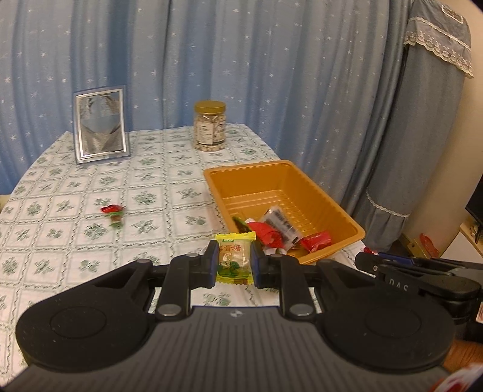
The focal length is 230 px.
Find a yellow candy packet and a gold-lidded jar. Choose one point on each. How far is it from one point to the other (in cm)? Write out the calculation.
Yellow candy packet: at (234, 264), depth ≈ 13.6 cm
Gold-lidded jar: at (210, 118), depth ≈ 62.5 cm
Offset in the image plane ≈ 26.2 cm
Depth offset = 62.5 - 13.6 = 48.9 cm
Distance = √(offset in the image plane² + depth offset²) = √(26.2² + 48.9²) = 55.5 cm
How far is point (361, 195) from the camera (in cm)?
135.2
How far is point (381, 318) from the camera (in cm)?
4.8
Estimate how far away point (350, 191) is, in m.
1.411
